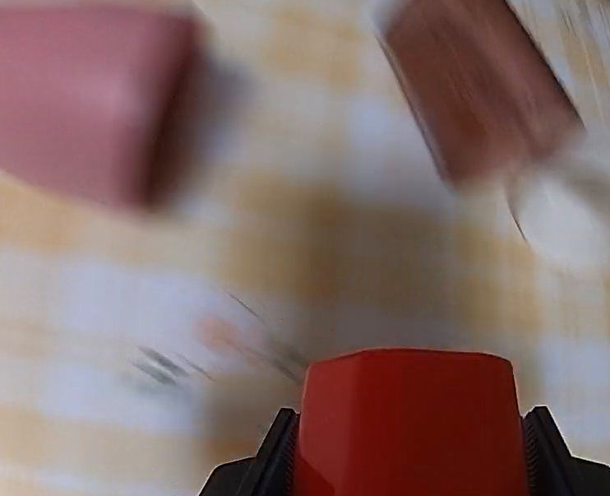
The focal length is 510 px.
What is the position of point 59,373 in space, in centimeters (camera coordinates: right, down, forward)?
(-8.7, 4.0, 15.8)

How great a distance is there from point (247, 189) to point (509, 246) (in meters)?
0.131

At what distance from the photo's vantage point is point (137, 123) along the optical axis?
127mm

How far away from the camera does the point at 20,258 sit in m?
0.166

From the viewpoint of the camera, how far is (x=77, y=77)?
125mm

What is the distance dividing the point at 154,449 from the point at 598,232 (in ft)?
0.738

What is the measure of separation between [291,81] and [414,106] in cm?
6.1

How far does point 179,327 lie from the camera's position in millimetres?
177

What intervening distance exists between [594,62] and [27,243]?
39.4cm

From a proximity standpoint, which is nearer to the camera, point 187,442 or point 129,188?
point 129,188

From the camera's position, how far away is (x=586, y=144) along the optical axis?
0.709ft

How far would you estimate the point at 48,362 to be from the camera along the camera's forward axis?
0.519 feet

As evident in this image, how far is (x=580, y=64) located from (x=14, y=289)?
38.2 centimetres

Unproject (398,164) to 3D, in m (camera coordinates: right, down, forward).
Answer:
(0.043, -0.039, 0.231)

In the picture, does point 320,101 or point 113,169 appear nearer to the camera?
point 113,169

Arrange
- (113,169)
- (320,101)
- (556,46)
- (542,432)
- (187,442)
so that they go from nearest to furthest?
(542,432) → (113,169) → (187,442) → (320,101) → (556,46)

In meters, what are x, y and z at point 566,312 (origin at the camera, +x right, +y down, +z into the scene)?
(0.135, 0.033, 0.236)

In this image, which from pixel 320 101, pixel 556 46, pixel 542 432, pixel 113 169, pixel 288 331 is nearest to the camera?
pixel 542 432

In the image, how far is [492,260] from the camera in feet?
0.757

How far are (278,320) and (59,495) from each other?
0.343ft

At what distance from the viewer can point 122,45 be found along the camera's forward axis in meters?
0.126

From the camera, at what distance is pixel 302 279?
19.8cm

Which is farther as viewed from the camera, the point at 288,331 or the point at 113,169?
the point at 288,331
